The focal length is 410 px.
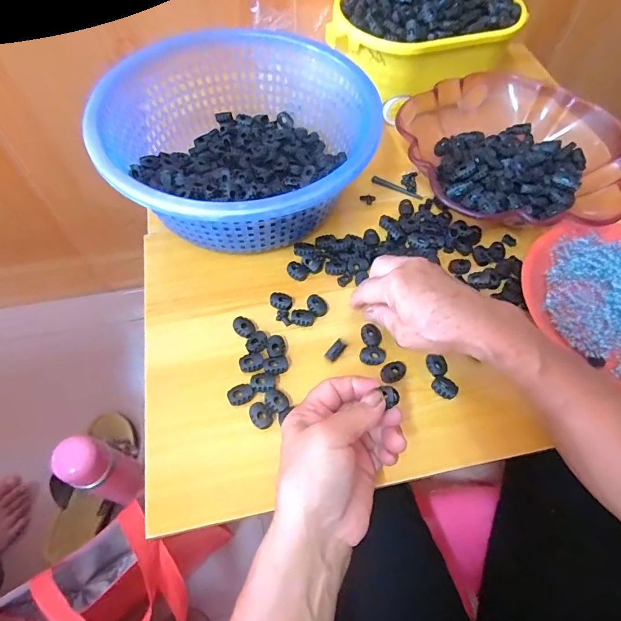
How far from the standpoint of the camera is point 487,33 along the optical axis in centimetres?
48.6

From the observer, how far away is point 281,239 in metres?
0.41

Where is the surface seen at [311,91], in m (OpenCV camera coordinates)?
(0.001, -0.259, 0.491)

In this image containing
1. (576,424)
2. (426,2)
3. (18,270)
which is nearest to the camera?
(576,424)

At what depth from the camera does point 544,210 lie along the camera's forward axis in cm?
44.3

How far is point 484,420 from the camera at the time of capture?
0.36 metres

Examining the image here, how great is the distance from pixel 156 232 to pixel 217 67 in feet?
0.70

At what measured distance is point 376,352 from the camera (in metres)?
0.38

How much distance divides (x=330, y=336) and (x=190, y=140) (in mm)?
313

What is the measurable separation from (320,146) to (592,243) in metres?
0.32

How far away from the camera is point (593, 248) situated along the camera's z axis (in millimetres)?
424

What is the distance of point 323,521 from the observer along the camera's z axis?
0.24m

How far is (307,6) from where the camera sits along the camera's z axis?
0.56 meters

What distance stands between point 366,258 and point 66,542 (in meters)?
0.69

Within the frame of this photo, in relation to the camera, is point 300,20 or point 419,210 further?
point 300,20

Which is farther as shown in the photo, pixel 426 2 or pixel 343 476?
pixel 426 2

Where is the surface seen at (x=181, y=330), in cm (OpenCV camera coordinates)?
(-12.1, 1.9, 38.9)

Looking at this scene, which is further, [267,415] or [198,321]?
[198,321]

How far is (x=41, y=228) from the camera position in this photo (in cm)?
80.3

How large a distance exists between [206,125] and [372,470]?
0.45 metres

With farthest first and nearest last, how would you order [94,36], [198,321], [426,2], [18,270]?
[18,270]
[94,36]
[426,2]
[198,321]

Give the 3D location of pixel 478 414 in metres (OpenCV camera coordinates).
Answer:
(0.147, 0.091, 0.362)

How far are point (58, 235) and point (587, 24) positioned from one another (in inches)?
39.90
